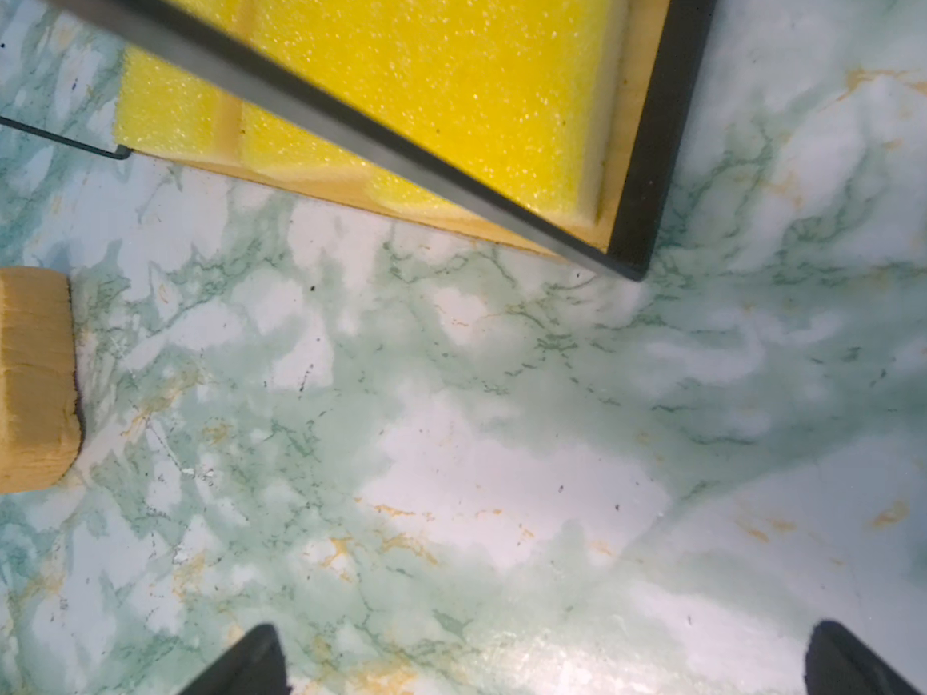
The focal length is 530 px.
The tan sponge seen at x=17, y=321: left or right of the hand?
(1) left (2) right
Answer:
(1)
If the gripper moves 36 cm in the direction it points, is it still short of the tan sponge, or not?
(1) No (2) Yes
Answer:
(1)
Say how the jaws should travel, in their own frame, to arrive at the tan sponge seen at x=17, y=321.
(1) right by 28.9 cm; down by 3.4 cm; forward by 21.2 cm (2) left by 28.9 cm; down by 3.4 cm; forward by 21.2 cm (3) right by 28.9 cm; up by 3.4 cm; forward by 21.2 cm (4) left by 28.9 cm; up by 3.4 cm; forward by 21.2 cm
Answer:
(2)
